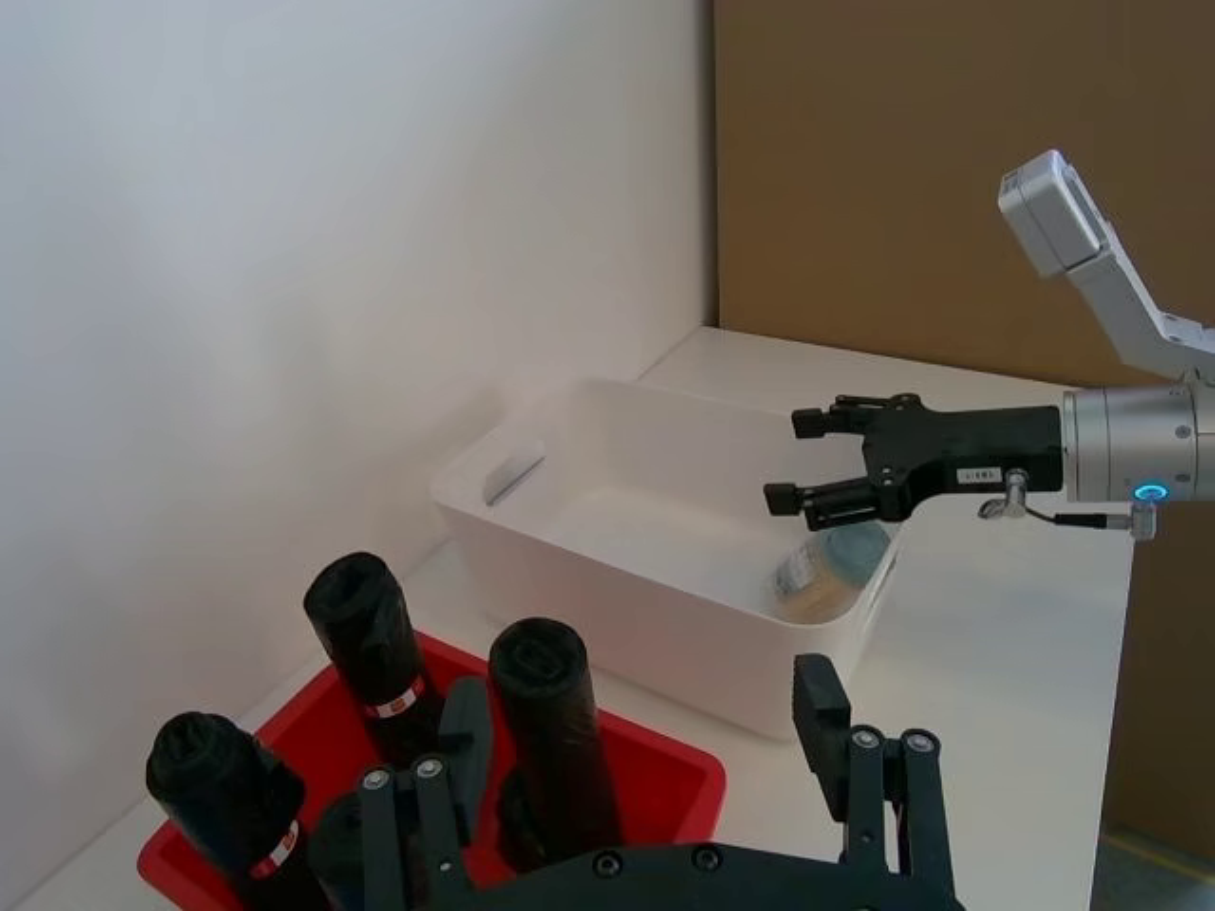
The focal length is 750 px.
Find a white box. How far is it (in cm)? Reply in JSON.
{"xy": [604, 513], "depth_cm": 64.8}
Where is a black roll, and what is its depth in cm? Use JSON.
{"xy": [221, 786], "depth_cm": 29.7}
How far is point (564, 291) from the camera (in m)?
0.72
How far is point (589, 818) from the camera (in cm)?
35.6
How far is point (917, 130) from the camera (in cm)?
74.0
